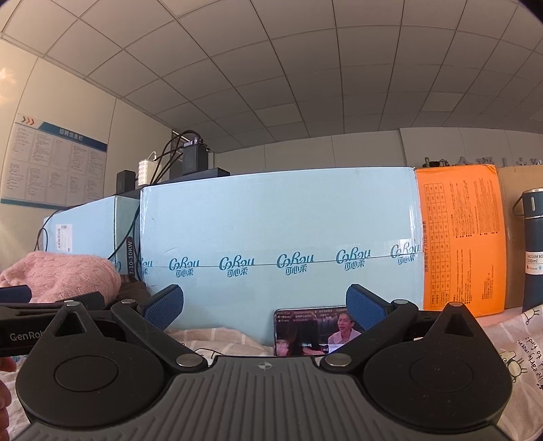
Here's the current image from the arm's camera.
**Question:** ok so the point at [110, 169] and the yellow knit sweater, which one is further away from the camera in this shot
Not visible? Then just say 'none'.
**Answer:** none

**Question:** Does the point at [285, 107] appear deeper in the image than the point at [307, 263]? Return a boolean.
**Answer:** True

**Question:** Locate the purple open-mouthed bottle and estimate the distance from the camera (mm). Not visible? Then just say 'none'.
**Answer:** none

**Question:** Depth reading at the point at [368, 193]? I need it in mm. Just the number.
**Answer:** 359

**Question:** Locate the pink sweater with one point. Not visible? Then just say 'none'.
**Answer:** [64, 275]

